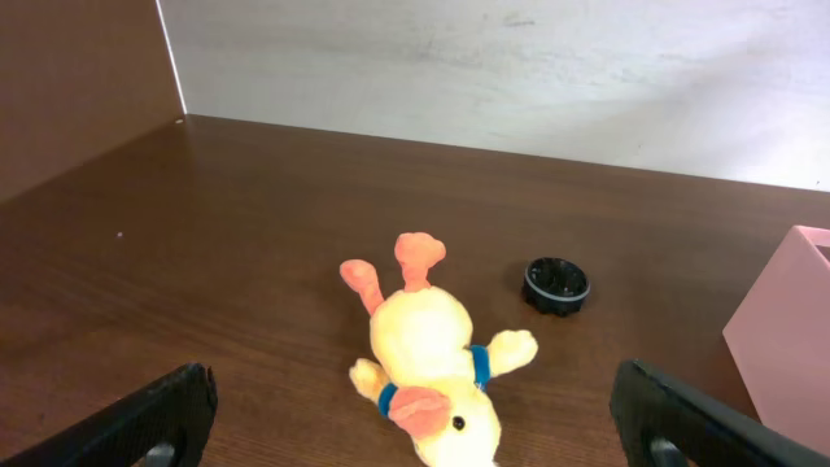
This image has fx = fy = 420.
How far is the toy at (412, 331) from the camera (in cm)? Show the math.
Real size: about 13.6 cm
Edge pixels: (344, 262), (497, 419)
Apparent size = sqrt((497 - 344)^2 + (419 - 262)^2) = 219 px
Depth = focal length * real size / apparent size = 420 * 13.6 / 219 = 26.1 cm
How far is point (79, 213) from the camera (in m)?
0.45
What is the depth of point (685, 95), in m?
0.51
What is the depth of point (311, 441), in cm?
24.9
